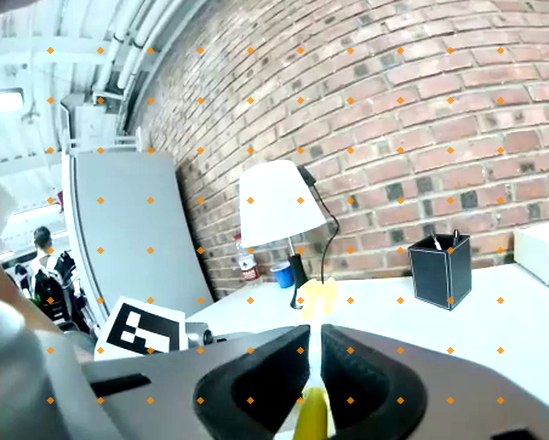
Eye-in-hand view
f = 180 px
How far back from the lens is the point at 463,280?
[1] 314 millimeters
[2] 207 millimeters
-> 2
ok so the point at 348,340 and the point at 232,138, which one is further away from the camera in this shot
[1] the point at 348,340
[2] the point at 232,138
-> 2
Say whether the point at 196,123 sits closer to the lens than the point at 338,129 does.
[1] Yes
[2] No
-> 2
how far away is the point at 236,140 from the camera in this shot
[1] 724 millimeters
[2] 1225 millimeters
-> 1
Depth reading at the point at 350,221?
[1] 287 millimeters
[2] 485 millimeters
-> 2
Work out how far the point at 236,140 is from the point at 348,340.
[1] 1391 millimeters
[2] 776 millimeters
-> 2
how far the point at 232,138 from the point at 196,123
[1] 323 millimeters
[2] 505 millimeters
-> 1
